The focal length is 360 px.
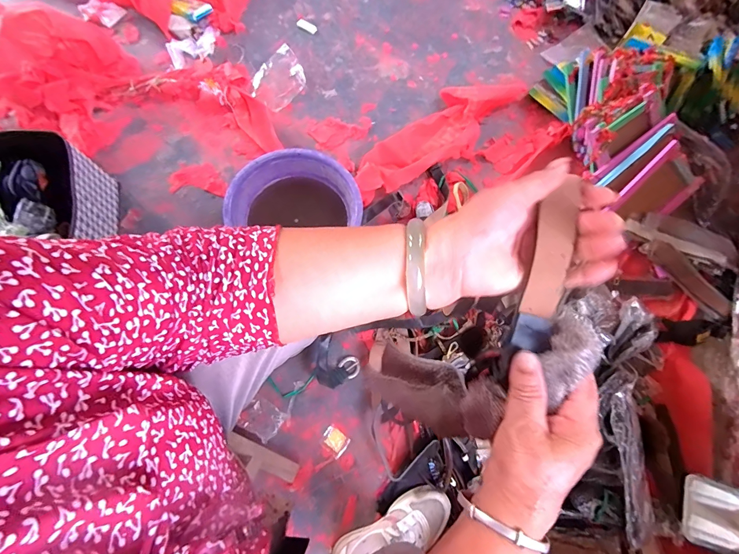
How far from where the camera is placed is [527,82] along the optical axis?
1.07 metres

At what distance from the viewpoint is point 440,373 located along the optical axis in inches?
14.59

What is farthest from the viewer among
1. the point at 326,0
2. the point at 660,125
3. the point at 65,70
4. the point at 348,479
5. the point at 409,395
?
the point at 326,0

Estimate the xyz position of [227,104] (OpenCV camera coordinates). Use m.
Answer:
(-0.379, -0.460, 0.949)

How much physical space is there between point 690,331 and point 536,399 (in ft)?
2.91

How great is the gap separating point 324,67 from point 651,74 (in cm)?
84.2

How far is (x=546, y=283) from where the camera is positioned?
0.26 meters

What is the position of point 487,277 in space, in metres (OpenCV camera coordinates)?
(0.087, 0.001, 0.263)

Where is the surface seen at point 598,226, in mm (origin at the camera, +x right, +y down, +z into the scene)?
(162, -35, 251)

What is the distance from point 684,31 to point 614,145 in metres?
0.50

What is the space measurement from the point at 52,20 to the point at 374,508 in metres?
1.38

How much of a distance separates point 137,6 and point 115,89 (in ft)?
1.05

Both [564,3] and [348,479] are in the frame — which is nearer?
[348,479]

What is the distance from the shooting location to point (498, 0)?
1.15m

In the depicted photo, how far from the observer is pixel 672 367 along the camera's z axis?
32.87 inches

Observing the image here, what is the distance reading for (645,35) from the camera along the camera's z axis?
3.257 feet

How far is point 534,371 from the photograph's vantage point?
245 millimetres

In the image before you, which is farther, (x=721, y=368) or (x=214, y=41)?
(x=214, y=41)

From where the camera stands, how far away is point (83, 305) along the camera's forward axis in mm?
187

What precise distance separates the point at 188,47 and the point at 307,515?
122.9 cm

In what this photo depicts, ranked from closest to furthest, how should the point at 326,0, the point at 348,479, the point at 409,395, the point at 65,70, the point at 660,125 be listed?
the point at 409,395, the point at 348,479, the point at 660,125, the point at 65,70, the point at 326,0

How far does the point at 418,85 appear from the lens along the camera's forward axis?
1.03 meters

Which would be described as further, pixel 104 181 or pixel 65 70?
pixel 65 70
